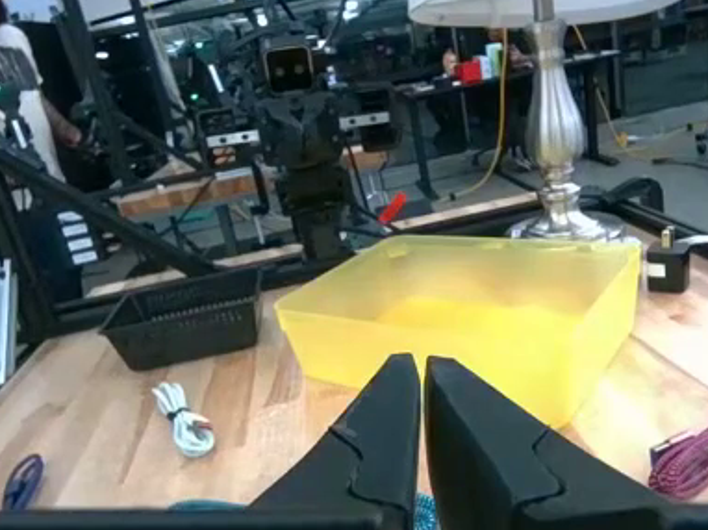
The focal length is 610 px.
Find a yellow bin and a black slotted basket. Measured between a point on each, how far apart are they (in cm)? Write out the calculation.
Yellow bin: at (518, 306), depth ≈ 57.1 cm
Black slotted basket: at (188, 321), depth ≈ 57.6 cm
Difference in the image plane ≈ 31.4 cm
Depth difference = 57.6 − 57.1 = 0.5 cm
Distance = √(difference in the image plane² + depth difference²) = √(31.4² + 0.5²) = 31.4 cm
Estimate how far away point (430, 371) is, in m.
0.099
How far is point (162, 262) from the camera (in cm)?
72.8
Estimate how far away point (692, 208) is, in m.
3.289
